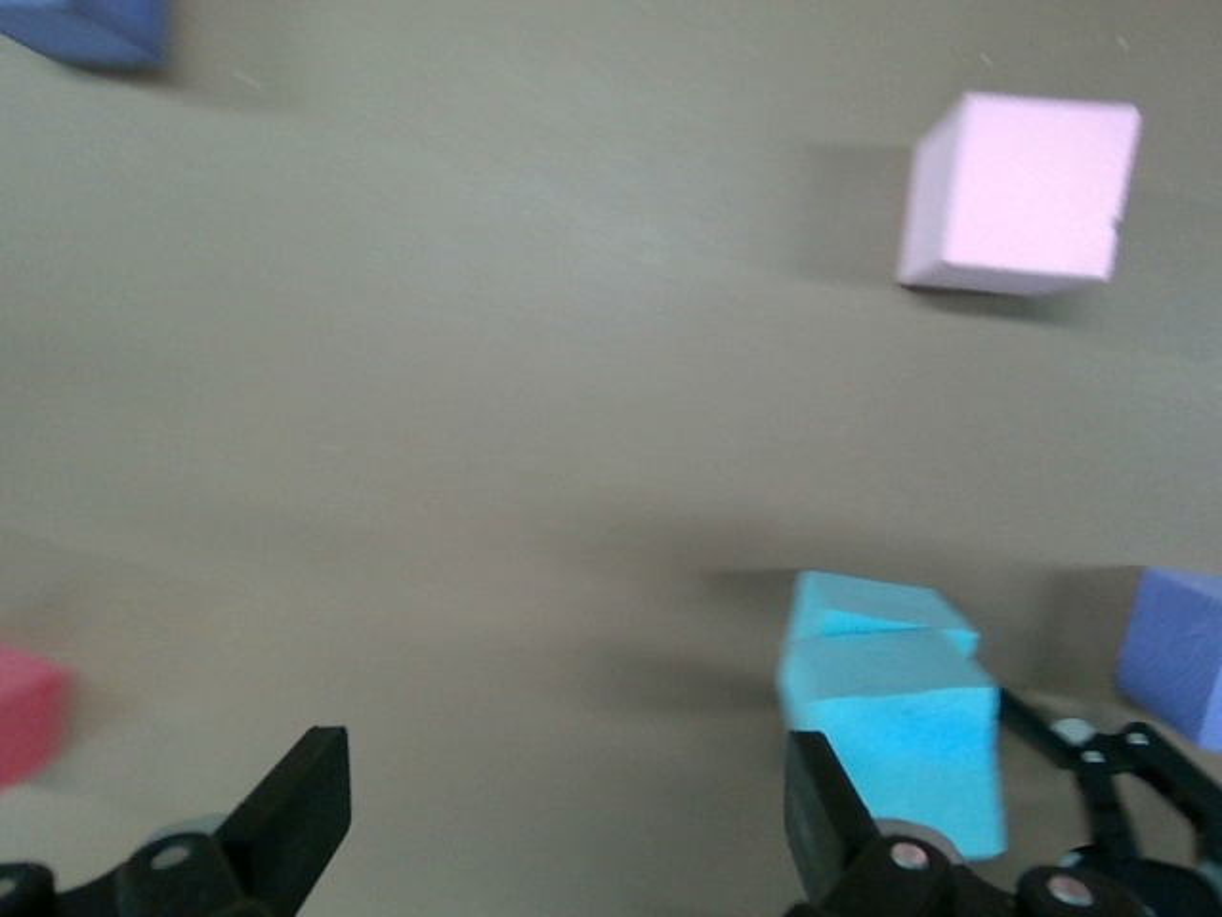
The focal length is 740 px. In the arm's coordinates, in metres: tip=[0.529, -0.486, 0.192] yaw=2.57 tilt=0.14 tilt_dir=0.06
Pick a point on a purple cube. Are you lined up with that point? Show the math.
Purple cube: at (1169, 673)
Going straight down, the gripper lands at: (641, 526)
Error right in the picture ≈ 0.227 m
Error up in the picture ≈ -0.055 m
Picture right, in the arm's axes = (cos(yaw), sin(yaw)) = (cos(2.57), sin(2.57)) = (-0.841, 0.541)
Picture up, in the arm's axes = (-sin(yaw), cos(yaw)) = (-0.541, -0.841)
Move = error right × picture right + error up × picture up = 0.227 × (-0.841, 0.541) + (-0.055) × (-0.541, -0.841) = (-0.161, 0.169) m
New position = tip + move = (0.529, -0.486) + (-0.161, 0.169) = (0.368, -0.317) m
Length of the move = √((-0.161)² + 0.169²) = 0.233 m
Lined up (within 0.02 m)? 0.233 ≥ 0.02, so no
